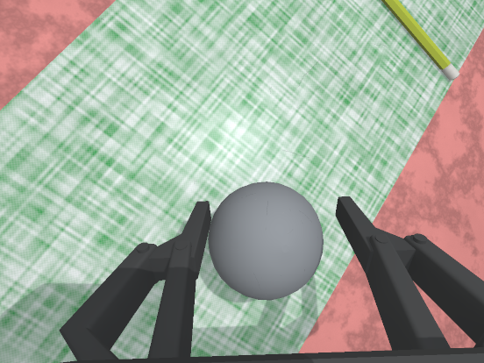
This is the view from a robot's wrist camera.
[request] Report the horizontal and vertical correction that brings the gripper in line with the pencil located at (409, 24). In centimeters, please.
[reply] 13.1 cm to the right, then 9.4 cm up.
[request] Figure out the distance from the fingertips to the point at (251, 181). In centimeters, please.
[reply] 5.3 cm.
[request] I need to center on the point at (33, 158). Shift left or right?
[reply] Left.
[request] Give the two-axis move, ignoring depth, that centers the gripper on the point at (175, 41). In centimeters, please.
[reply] 6.5 cm to the left, then 8.0 cm up.
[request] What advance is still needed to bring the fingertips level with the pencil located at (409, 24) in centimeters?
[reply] 14.9 cm.
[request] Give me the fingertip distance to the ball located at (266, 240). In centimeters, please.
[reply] 2.3 cm.
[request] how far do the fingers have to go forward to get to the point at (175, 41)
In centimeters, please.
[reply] 9.4 cm.
